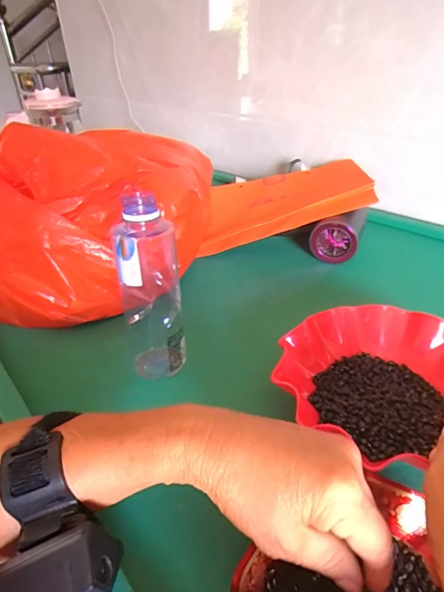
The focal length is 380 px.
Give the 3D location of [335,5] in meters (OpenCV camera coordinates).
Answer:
(0.176, -0.450, 0.591)

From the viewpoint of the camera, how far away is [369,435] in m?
0.29

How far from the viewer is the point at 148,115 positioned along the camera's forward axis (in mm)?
1072

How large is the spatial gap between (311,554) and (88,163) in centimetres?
41.4

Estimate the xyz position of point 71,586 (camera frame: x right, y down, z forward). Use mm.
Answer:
(-74, 143, 187)

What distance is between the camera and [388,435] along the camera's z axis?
0.29m

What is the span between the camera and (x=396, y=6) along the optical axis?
1.782ft

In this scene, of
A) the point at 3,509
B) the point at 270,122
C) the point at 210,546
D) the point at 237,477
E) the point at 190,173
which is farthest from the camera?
the point at 270,122

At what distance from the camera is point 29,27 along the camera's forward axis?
6.888ft

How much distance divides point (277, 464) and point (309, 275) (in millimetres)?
408

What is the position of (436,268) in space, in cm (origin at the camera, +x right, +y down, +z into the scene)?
(30.8, -3.9, 54.9)

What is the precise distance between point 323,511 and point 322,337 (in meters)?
0.23

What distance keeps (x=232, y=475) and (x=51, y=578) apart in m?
0.11

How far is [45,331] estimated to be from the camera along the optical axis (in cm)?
46.1

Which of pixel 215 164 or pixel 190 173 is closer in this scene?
pixel 190 173

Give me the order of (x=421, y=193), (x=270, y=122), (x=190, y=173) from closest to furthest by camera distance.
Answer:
(x=190, y=173) → (x=421, y=193) → (x=270, y=122)

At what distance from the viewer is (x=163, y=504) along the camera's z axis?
274 mm

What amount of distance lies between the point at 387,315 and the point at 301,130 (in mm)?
488

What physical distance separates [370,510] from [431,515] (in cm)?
2.8

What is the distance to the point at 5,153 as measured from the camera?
0.42 m

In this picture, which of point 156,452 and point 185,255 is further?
point 185,255

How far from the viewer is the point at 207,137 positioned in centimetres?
101.9

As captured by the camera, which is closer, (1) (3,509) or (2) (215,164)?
(1) (3,509)
